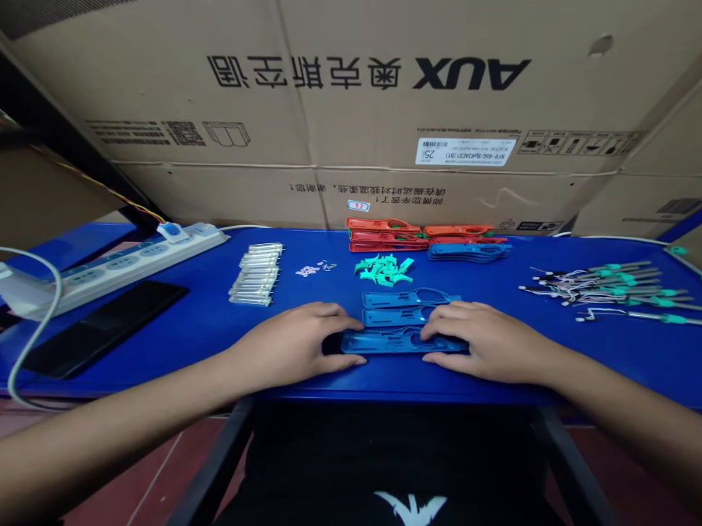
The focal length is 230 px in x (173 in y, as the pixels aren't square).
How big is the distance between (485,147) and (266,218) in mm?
447

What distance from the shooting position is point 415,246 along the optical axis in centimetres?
44.4

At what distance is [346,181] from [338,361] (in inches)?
14.67

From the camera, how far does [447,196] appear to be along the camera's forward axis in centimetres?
42.1

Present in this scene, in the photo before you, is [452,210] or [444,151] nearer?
[444,151]

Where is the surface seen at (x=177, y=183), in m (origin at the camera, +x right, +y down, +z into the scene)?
(-0.320, -0.199, 0.485)

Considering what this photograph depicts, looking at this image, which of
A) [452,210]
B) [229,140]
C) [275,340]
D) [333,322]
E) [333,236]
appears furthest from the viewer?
[333,236]

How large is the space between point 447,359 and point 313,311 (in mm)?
164

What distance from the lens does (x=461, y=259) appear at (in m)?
0.41

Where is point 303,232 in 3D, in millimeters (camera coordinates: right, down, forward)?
(-100, -88, 525)

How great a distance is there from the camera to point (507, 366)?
0.20m

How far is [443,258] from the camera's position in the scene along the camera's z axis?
41.2cm

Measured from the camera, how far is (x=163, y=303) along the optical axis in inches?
14.86

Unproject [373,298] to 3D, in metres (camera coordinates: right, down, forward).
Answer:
(0.036, 0.072, 0.355)

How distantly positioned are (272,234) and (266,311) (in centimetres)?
24.6

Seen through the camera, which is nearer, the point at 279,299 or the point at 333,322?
the point at 333,322

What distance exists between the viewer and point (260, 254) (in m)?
0.45

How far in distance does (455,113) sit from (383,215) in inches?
9.17

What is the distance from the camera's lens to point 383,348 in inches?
10.87

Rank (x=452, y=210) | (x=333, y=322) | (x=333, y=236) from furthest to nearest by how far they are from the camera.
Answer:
(x=333, y=236), (x=452, y=210), (x=333, y=322)

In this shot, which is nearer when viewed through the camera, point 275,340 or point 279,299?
point 275,340

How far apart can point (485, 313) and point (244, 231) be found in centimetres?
49.9

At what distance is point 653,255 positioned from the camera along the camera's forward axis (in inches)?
15.84
